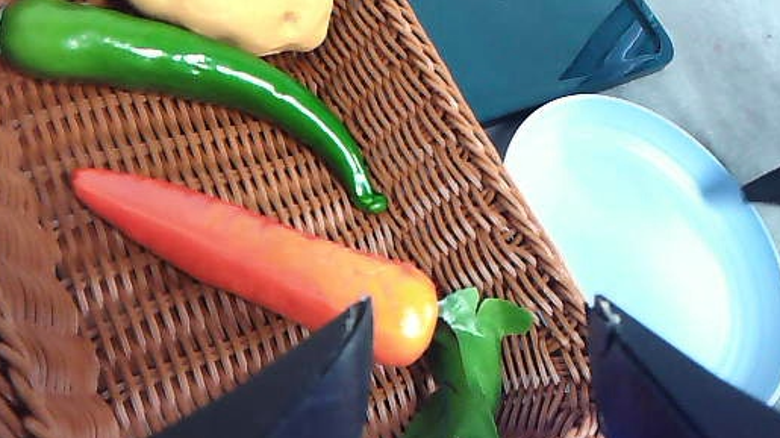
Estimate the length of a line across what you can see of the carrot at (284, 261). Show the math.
Physical size ~ 13.9 cm
Edges: (84, 169), (436, 332)
Size in the image = sqrt((436 - 84)**2 + (332 - 169)**2) = 388 px
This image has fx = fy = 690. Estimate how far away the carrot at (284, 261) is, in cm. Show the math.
Depth = focal length * physical size / size in the image = 690 * 13.9 / 388 = 24.7 cm
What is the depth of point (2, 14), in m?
0.26
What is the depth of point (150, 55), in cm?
27.2
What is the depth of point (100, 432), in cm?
20.9
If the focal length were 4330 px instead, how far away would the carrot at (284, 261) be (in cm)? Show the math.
Depth = focal length * physical size / size in the image = 4330 * 13.9 / 388 = 155.1 cm
